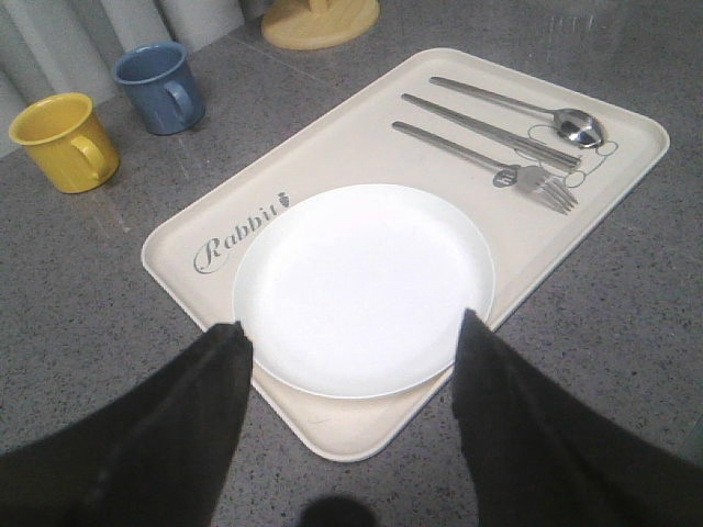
Judging from the image, how far is the spot at column 230, row 286 from the spot at column 290, row 416? Give it in m. Return JSON.
Answer: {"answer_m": 0.122}
how far is it the spot at column 32, row 87 to the spot at column 225, row 433
Give it in m. Return JSON.
Answer: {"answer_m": 0.617}
So is the spot at column 225, row 433 further from the camera than 0.056m, would you say? Return JSON.
Answer: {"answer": true}
